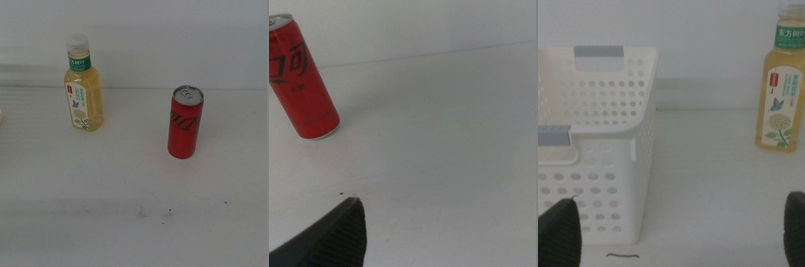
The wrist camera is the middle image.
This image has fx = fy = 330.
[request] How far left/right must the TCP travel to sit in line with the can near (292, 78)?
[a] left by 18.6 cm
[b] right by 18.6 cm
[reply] [a] left by 18.6 cm
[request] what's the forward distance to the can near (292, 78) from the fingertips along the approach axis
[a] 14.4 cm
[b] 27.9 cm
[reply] [b] 27.9 cm
